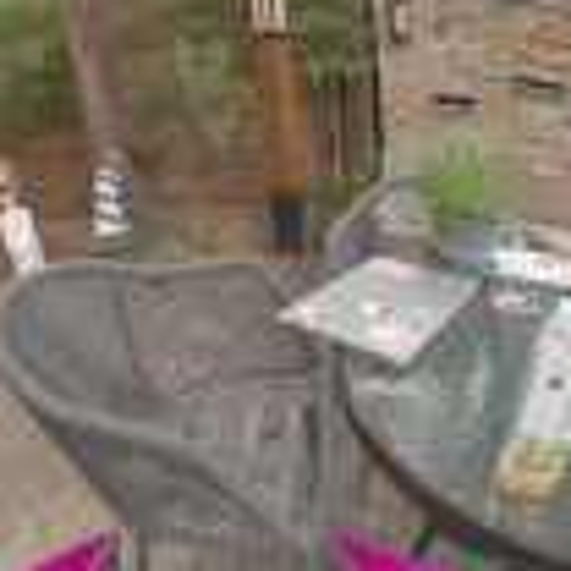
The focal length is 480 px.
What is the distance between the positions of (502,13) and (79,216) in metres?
3.702

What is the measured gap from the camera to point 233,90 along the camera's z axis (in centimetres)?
314.7

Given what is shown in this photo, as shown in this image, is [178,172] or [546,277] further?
[178,172]

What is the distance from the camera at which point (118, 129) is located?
10.419 ft

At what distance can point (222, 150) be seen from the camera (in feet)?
11.011

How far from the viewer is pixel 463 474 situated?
45.3cm

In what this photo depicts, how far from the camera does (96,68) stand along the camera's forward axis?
291.7cm

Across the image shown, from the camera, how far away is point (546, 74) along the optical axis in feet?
9.448

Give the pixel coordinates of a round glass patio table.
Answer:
[474, 441]

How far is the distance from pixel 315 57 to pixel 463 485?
9.147ft

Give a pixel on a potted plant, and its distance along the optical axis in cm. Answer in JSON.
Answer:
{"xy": [458, 183], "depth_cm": 86.5}

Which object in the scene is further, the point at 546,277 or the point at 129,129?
the point at 129,129

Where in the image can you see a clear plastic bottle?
(546, 409)

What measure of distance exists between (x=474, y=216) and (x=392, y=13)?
2.844 m

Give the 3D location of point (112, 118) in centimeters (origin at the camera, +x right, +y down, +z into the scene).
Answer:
(-118.3, -122.9, 312.2)

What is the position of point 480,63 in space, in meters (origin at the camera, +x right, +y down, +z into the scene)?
(1.454, -1.649, 3.007)

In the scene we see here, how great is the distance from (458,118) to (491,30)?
0.776 metres

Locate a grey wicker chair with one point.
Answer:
(156,370)

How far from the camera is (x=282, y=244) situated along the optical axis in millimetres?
3024

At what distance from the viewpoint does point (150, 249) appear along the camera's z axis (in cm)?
321.3

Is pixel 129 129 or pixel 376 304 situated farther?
pixel 129 129

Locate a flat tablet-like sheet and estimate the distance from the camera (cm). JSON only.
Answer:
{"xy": [381, 310], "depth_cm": 75.0}
